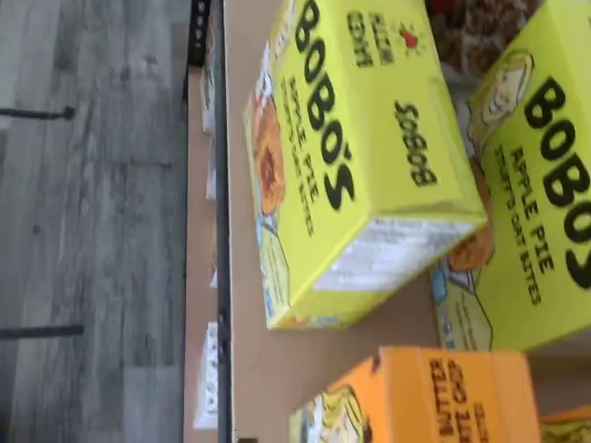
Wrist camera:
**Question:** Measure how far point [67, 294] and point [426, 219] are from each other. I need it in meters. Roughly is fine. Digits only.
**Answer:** 0.94

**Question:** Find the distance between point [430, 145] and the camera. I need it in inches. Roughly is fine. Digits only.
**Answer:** 8

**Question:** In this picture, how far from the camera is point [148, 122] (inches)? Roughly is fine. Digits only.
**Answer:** 48

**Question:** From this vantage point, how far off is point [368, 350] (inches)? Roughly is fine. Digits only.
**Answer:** 13

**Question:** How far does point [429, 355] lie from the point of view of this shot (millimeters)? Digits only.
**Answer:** 169

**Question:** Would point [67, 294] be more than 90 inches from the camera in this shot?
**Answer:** nope

